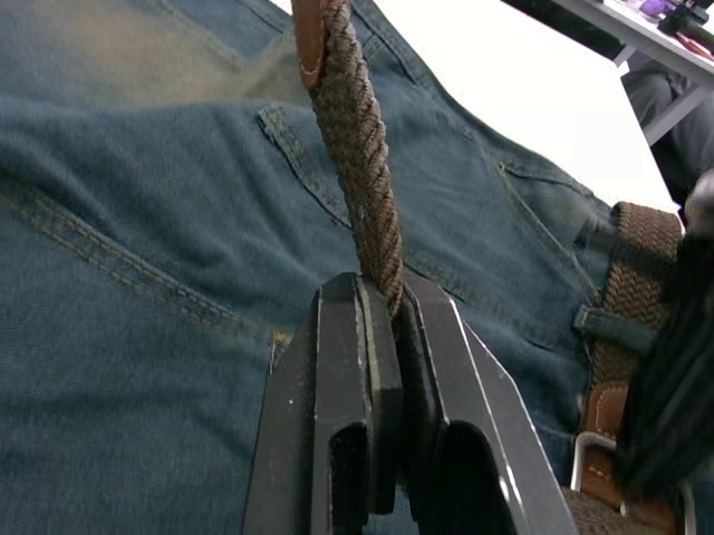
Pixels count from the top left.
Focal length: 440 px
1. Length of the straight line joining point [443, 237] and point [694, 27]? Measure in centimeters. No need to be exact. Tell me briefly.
Around 150 cm, point to point.
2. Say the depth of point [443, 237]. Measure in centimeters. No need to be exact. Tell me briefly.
24 cm, roughly.
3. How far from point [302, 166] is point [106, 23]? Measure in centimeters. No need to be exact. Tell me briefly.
Around 16 cm, point to point.
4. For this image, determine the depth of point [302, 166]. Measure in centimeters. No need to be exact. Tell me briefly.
Somewhere near 22 cm.
